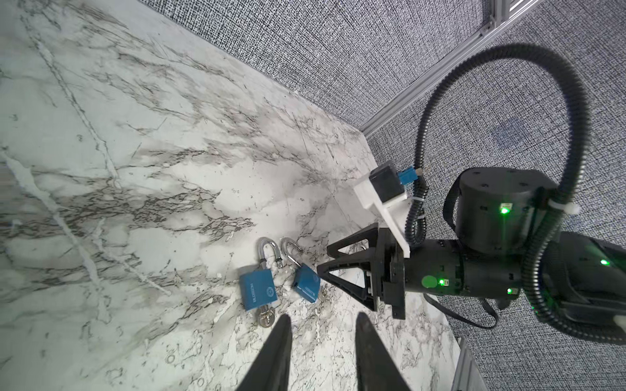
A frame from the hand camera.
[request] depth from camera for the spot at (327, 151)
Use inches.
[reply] approx. 21.1 in
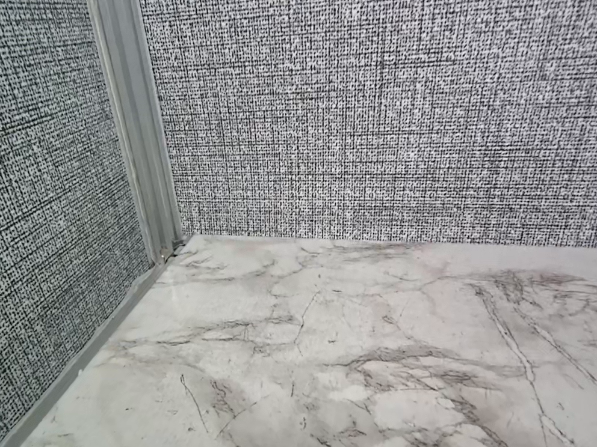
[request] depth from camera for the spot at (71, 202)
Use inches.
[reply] approx. 16.5 in
